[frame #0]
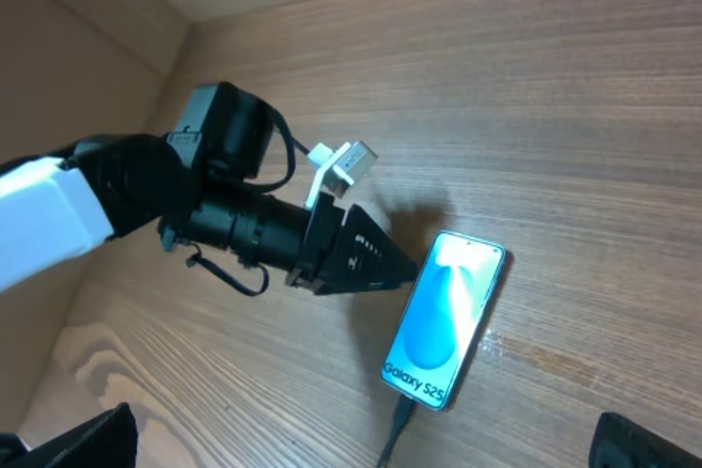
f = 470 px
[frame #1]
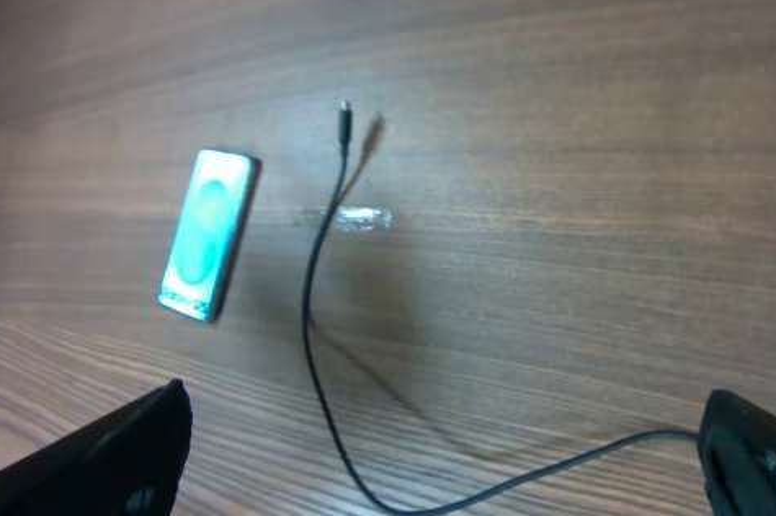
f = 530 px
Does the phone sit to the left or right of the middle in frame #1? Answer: Left.
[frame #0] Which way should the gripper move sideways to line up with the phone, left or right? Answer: Right.
